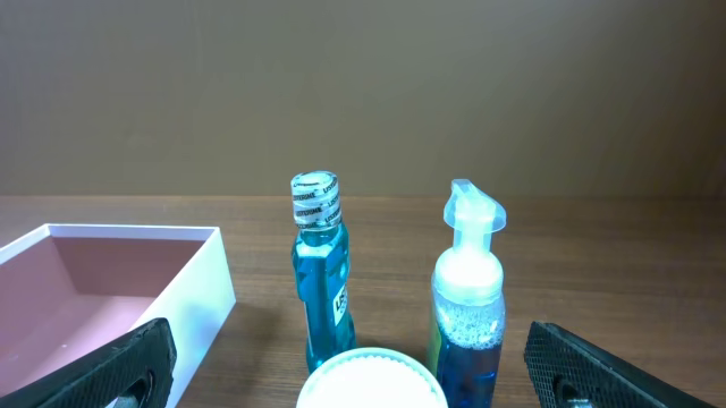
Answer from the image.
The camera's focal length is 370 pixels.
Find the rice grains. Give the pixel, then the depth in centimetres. not visible
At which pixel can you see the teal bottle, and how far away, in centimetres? (321, 282), 23.7 cm
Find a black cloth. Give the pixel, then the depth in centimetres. not in frame
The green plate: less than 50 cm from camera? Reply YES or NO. green plate not visible
